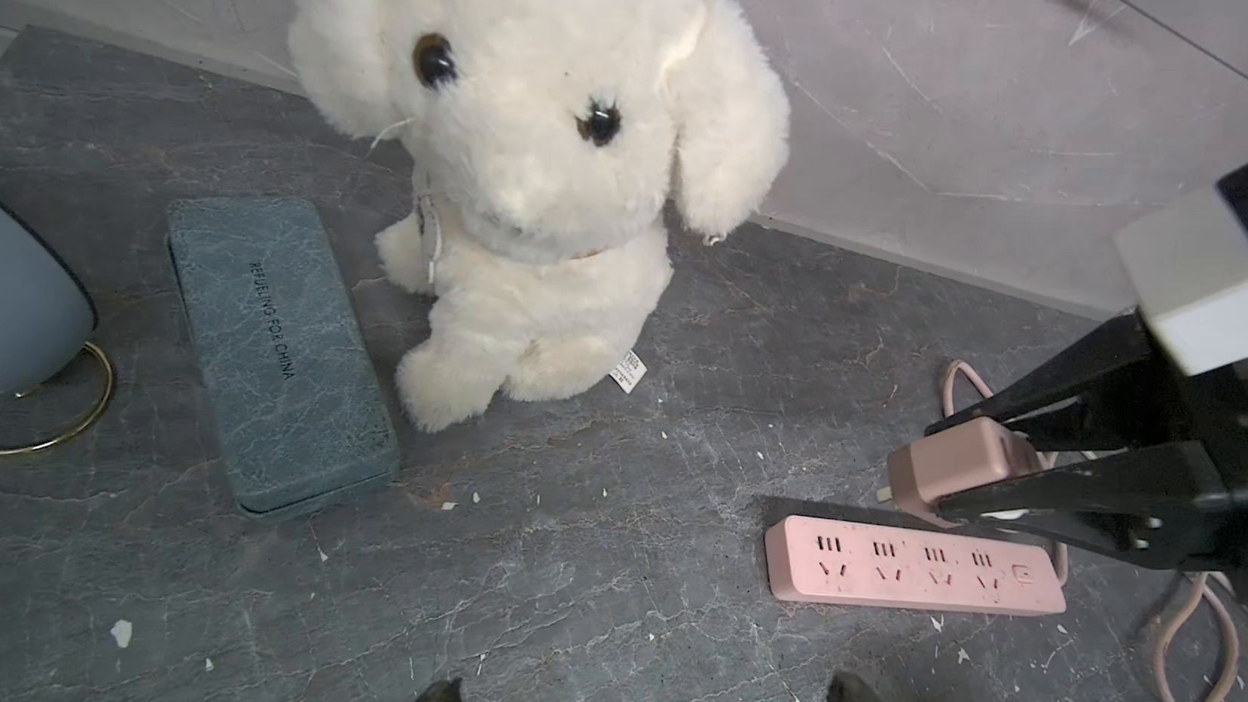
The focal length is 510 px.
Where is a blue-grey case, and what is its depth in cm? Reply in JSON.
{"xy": [306, 434], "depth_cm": 22.7}
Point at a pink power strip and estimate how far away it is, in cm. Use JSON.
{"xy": [838, 563], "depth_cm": 30.6}
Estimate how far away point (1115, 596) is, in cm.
42.2
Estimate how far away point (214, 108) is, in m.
0.322
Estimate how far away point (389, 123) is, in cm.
17.3
